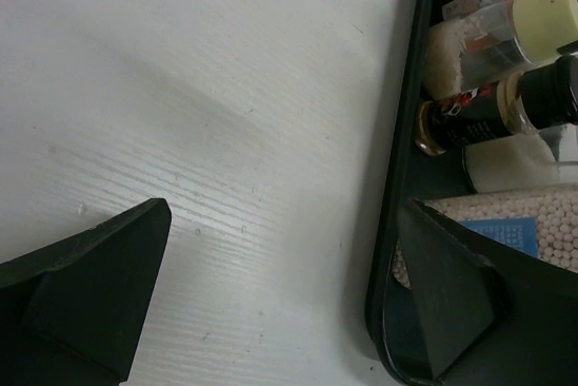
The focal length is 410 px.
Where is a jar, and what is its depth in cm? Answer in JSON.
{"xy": [551, 95], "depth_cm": 22.8}
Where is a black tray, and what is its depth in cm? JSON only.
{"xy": [420, 176], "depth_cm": 29.8}
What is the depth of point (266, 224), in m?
0.21
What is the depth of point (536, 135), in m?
0.33
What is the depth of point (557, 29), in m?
0.25
